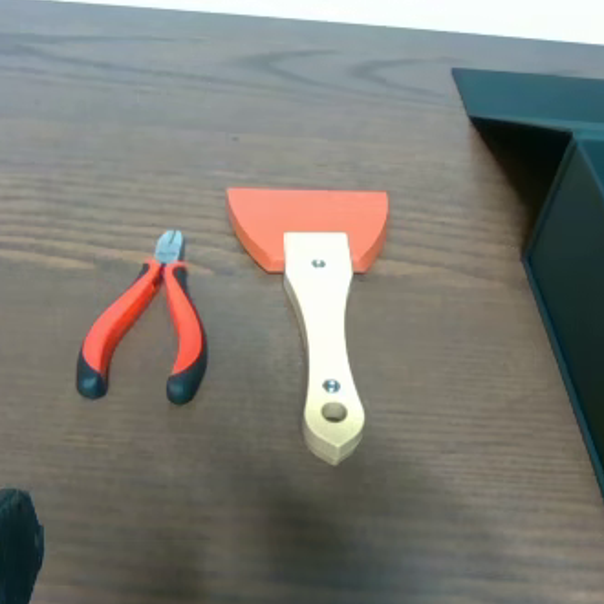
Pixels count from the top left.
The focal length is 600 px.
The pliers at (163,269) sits 9.0 inches from the gripper's fingertips.
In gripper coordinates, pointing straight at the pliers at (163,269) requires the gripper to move down.
